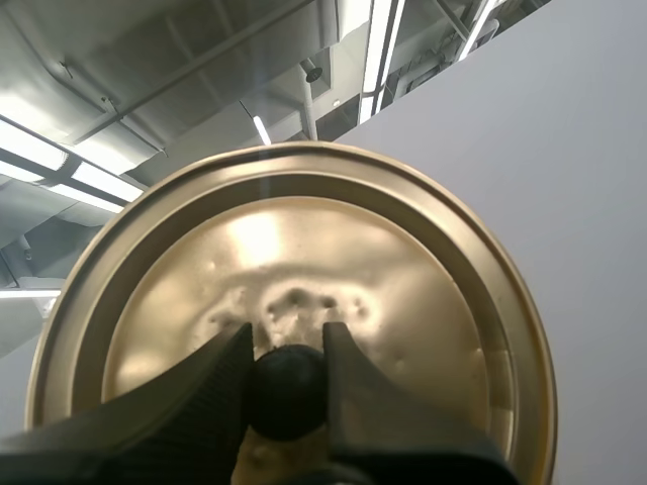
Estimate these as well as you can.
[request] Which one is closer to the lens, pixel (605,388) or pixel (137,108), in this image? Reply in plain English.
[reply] Between pixel (605,388) and pixel (137,108), the one closer to the camera is pixel (605,388).
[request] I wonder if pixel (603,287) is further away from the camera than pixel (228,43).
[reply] No
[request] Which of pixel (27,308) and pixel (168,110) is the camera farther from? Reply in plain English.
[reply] Ranking pixel (27,308) and pixel (168,110) by depth, the farther comes out as pixel (27,308).
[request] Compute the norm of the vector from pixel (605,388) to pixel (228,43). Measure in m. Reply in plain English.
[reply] The estimated distance from pixel (228,43) to pixel (605,388) is 1.58m.
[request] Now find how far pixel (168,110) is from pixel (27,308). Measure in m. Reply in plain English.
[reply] Between pixel (27,308) and pixel (168,110), the distance is 1.35m.
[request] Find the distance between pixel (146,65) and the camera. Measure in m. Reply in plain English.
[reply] Pixel (146,65) sits 1.38m from the camera.
